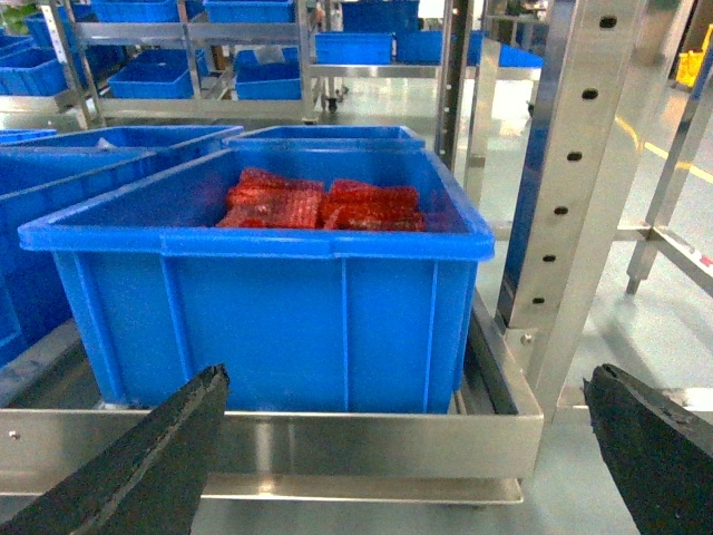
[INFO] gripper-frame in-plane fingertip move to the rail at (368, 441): left 0.4in; down 8.9in
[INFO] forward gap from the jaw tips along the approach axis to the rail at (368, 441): 6.6in
